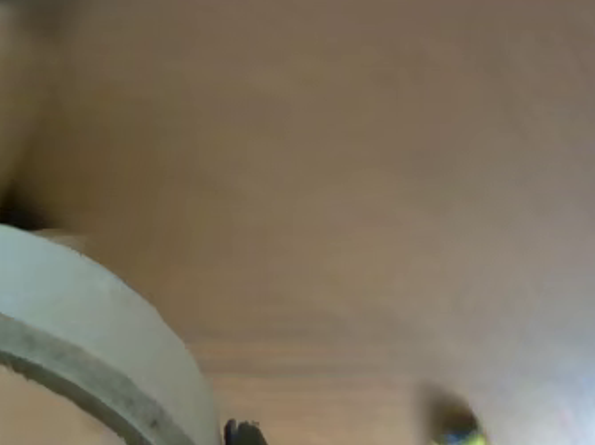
The distance between the lens and point (452, 57) is 277 millimetres.
Going straight from point (452, 57) to point (498, 22) covers 23 millimetres.
The picture puts point (324, 16) at a depth of 284 millimetres.
Point (521, 265) lies at a distance from point (409, 155) of about 72 millimetres.
Measured from the camera, point (409, 155) is 286 millimetres away.
As the crow flies, point (499, 54) to point (324, 16) is 81 millimetres.
